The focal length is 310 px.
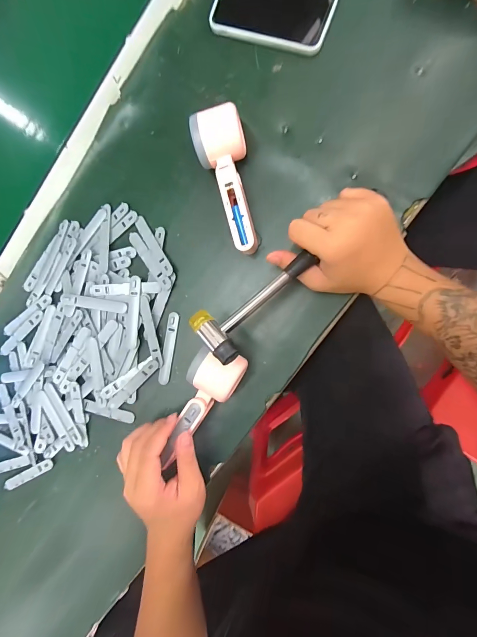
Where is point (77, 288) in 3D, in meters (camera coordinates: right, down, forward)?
(-0.220, -0.041, 0.430)

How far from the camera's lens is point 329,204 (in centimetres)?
33.0

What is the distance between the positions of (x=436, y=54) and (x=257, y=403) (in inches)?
17.77

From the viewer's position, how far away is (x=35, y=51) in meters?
1.292

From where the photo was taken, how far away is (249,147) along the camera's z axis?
1.287 ft

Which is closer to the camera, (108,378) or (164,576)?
(164,576)

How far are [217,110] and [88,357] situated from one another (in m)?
0.344

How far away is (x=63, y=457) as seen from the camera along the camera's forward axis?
0.449 metres

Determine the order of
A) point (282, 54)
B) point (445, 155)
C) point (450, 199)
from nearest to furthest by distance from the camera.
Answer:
point (445, 155) → point (282, 54) → point (450, 199)

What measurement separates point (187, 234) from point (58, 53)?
5.244 ft

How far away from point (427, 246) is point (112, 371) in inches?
23.11

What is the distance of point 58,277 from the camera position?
44.5cm

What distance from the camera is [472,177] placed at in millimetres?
511

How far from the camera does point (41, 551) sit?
1.568 feet

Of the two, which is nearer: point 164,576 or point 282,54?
point 164,576

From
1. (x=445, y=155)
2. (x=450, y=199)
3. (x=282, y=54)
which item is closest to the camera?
(x=445, y=155)

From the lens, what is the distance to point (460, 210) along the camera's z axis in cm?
53.8

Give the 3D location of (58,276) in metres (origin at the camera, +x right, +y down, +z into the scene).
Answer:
(-0.257, -0.060, 0.446)

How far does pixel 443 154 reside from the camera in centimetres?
34.9

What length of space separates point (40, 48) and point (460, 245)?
1.740m

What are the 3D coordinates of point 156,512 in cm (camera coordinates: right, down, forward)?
(-8.8, 20.7, 33.5)

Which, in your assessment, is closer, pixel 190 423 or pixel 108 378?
pixel 190 423

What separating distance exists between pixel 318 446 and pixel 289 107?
0.474 metres
